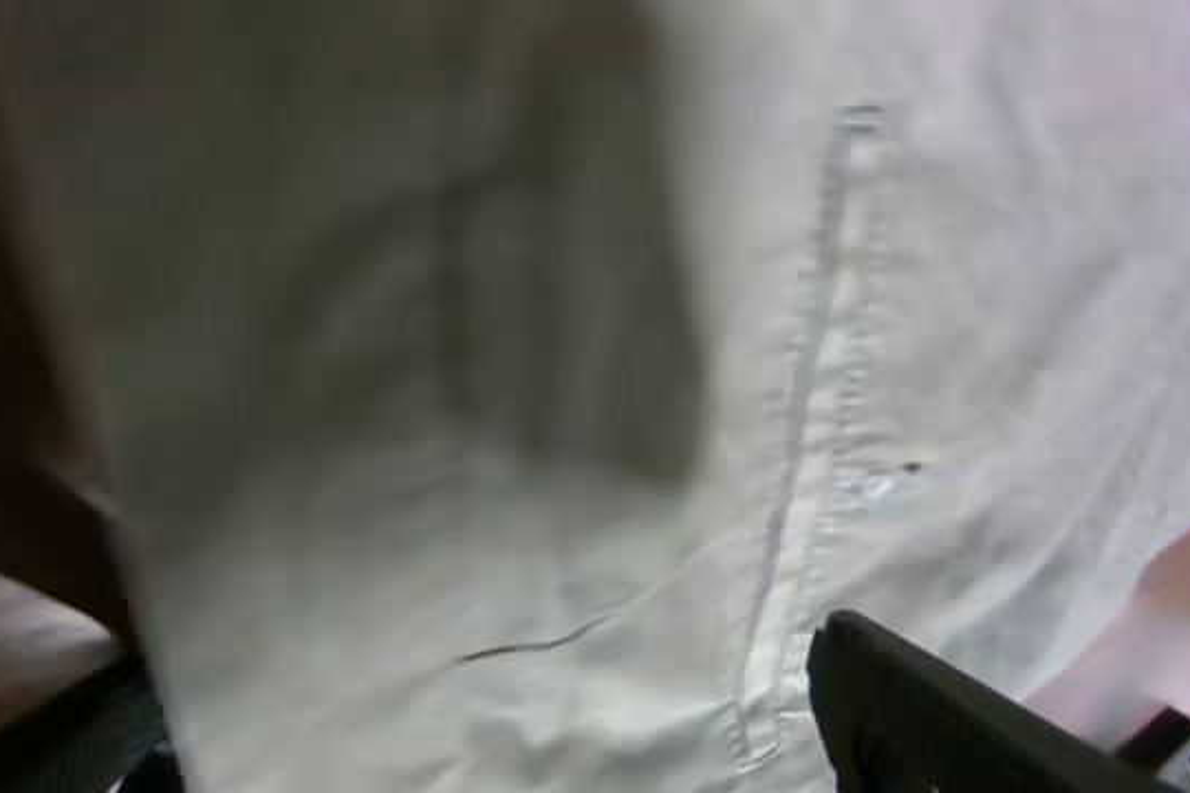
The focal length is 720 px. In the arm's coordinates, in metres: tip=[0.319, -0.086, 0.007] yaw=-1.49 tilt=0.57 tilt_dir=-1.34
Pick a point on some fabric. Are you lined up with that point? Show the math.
Fabric: at (640, 329)
Where the gripper would land: (469, 600)
Offset right in the picture ~ 0.028 m
Offset up in the picture ~ 0.037 m
Picture right, in the arm's axes = (cos(yaw), sin(yaw)) = (cos(-1.49), sin(-1.49)) = (0.081, -0.997)
Picture up, in the arm's axes = (-sin(yaw), cos(yaw)) = (0.997, 0.081)
Move = offset right * picture right + offset up * picture up = 0.028 * (0.081, -0.997) + 0.037 * (0.997, 0.081) = (0.039, -0.025) m
New position = tip + move = (0.319, -0.086) + (0.039, -0.025) = (0.358, -0.111) m
Length of the move = sqrt(0.039**2 + (-0.025)**2) = 0.046 m
Lined up (within 0.02 m)? 0.046 >= 0.02, so no
